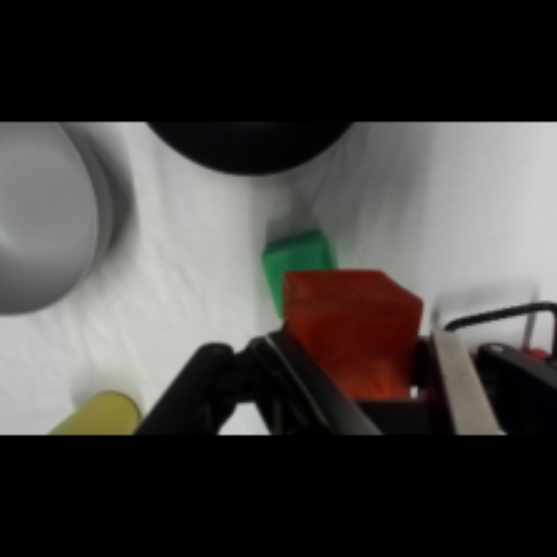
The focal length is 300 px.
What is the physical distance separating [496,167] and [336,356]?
0.804ft

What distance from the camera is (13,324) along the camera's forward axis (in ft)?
1.011

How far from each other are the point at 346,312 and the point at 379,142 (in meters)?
0.195

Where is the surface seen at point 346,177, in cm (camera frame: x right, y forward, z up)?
(5.8, 26.1, 9.1)

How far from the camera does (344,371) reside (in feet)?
0.403

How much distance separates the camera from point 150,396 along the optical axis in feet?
1.074

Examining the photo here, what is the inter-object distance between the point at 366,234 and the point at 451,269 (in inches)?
3.43

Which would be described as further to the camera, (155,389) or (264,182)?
(155,389)

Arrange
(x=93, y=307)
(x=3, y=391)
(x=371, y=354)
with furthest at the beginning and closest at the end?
(x=3, y=391)
(x=93, y=307)
(x=371, y=354)

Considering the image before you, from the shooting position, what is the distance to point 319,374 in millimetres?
87

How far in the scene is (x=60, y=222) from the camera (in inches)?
10.91

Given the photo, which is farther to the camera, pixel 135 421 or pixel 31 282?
pixel 135 421

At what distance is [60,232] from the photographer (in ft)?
0.917

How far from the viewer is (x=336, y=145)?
0.833 feet

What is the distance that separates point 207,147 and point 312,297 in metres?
0.156

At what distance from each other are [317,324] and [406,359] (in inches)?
1.56

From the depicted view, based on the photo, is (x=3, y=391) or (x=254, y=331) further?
(x=3, y=391)

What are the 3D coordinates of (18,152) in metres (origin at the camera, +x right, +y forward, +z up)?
(-0.227, 0.261, 0.113)

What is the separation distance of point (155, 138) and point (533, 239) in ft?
1.133

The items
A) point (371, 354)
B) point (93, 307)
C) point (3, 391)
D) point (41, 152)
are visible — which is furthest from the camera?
point (3, 391)

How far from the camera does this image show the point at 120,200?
27.1cm

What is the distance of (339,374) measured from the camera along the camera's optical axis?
0.403 ft

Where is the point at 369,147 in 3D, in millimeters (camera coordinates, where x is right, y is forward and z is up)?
(76, 254, 114)
